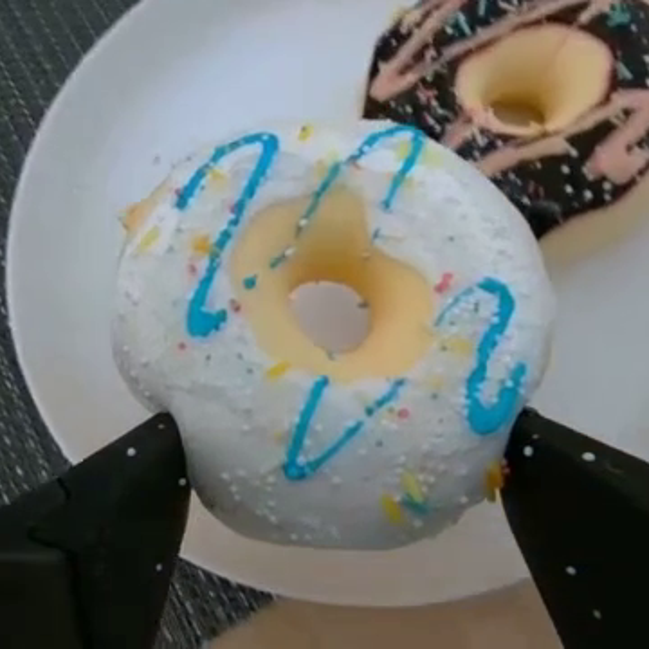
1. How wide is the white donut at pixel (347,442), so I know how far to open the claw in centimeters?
Around 6.7 centimetres
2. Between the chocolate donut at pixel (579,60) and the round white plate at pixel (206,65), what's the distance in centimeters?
Around 10.4 centimetres
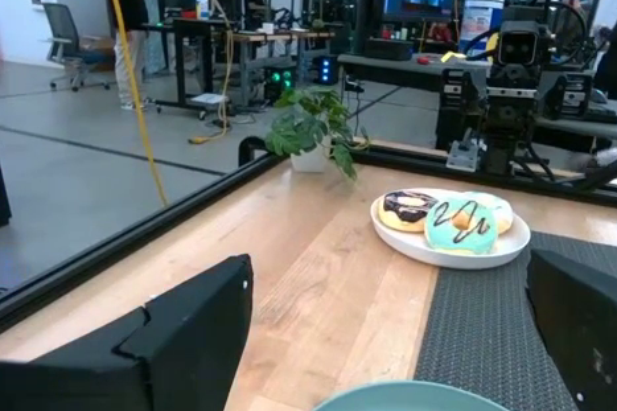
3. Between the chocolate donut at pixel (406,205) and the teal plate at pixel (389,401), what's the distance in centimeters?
Around 28.4 centimetres
